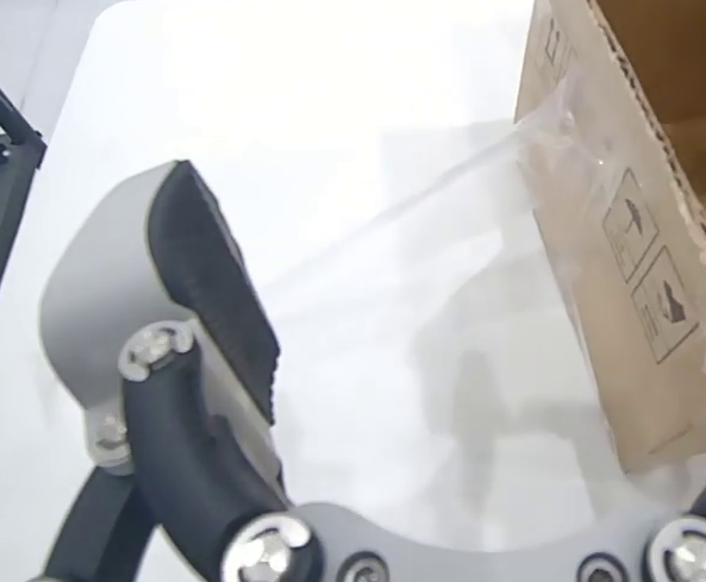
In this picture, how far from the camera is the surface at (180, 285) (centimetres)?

9.3 centimeters

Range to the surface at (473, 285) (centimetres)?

37.1 centimeters

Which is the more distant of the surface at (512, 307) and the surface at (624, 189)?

the surface at (512, 307)

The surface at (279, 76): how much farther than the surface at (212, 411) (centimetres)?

38.4 centimeters

